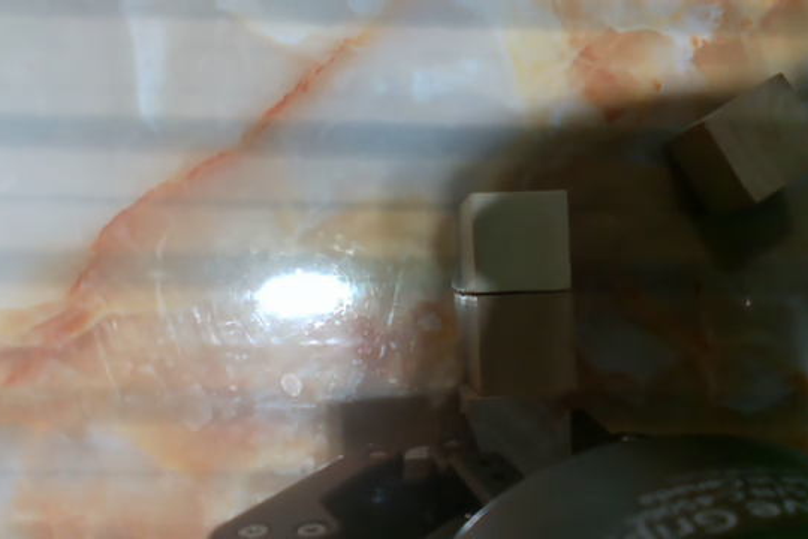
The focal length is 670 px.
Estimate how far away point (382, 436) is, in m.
0.228
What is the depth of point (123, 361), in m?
0.225
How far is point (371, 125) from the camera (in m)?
0.231
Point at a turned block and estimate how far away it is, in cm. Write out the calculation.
Pixel: (515, 324)
Opposite edges: (514, 293), (518, 395)
Apparent size = √((518 - 514)² + (395 - 293)²) = 102 px
Physical size ≈ 3.0 cm
Distance = focal length × physical size / apparent size = 670 × 3.0 / 102 = 19.7 cm
